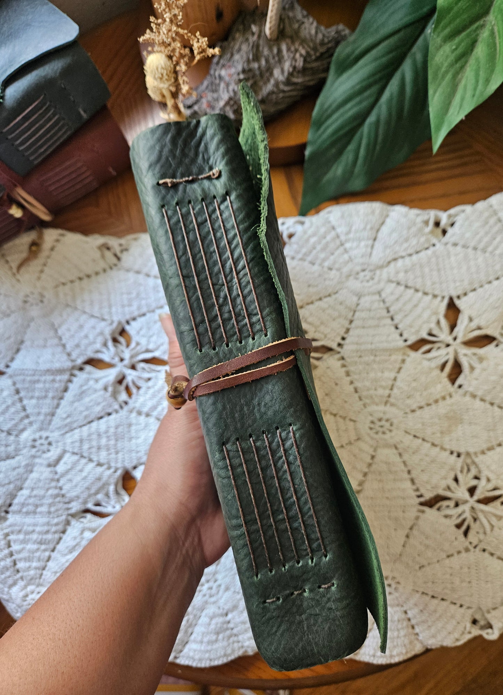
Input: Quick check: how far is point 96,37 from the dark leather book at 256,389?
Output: 24.7 centimeters
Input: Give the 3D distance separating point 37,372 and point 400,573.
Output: 26.0 centimeters
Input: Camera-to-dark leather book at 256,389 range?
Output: 23.3 centimeters
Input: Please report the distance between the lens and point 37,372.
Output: 34.9 centimeters
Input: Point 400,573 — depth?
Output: 32.5 centimeters
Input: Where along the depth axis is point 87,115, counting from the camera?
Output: 33.4 centimeters
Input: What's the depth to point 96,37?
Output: 32.7 centimeters
